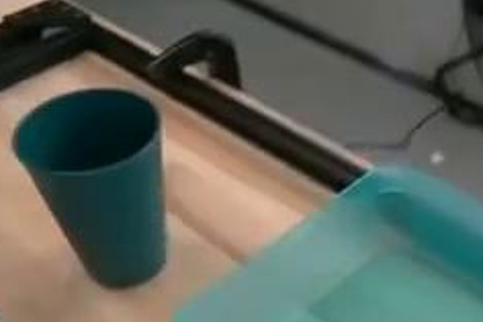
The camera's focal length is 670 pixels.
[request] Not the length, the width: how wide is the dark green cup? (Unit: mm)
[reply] For the dark green cup, the width is 73 millimetres.
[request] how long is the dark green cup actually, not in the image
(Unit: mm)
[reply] Judging from the image, the dark green cup is about 119 millimetres long.
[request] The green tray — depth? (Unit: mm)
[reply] Seen from the camera, the green tray lies at a depth of 428 millimetres.
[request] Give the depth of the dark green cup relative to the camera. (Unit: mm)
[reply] The image puts the dark green cup at a depth of 409 millimetres.
